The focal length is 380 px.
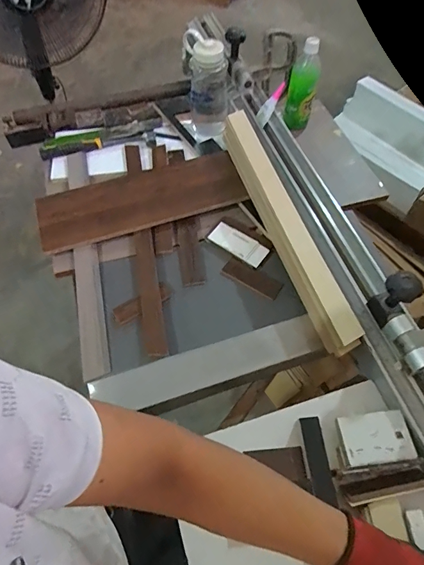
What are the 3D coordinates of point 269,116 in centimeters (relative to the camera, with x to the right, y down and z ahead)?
(12.4, -35.9, 82.0)

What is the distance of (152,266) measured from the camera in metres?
0.76

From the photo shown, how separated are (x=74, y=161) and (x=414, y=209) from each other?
4.552 feet

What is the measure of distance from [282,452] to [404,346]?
0.23m

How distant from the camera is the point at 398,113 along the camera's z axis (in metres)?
1.67

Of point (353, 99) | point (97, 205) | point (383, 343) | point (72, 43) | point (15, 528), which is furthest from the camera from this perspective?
point (353, 99)

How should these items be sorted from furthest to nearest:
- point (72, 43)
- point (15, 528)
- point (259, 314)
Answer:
point (72, 43)
point (259, 314)
point (15, 528)

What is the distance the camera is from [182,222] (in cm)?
80.2

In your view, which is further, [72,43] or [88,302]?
[72,43]

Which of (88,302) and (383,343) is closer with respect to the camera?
(383,343)

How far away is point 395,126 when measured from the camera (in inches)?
66.39

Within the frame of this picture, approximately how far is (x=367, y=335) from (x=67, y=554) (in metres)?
0.48

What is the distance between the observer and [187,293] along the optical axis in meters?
0.74

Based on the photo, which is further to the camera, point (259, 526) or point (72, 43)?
point (72, 43)

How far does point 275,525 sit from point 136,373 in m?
0.34

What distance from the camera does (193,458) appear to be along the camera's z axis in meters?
0.34

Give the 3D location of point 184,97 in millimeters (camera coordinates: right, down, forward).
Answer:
(-77, -509, 1046)

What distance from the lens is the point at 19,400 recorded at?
0.21 meters

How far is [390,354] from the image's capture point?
56.5cm

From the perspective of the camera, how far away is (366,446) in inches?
20.33

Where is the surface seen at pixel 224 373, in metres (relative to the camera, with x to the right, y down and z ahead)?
(0.020, 0.147, 0.617)

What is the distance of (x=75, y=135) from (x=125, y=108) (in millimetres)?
149

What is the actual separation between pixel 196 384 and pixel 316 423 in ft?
0.63
